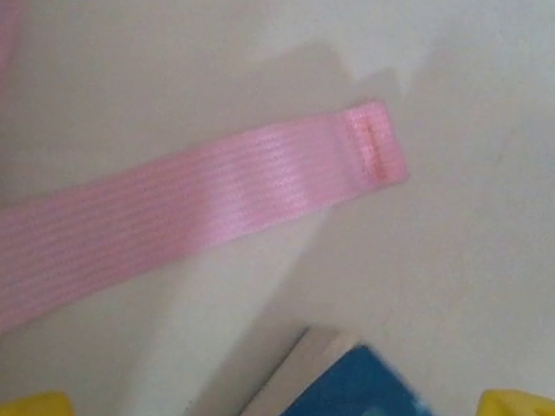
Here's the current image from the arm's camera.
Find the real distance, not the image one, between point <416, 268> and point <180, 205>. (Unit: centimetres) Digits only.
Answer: 7.7
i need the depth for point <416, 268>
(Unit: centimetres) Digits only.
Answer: 17.6
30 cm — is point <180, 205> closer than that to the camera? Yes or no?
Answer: yes
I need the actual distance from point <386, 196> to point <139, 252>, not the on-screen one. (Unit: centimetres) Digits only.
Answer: 7.7
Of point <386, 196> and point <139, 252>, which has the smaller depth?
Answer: point <139, 252>
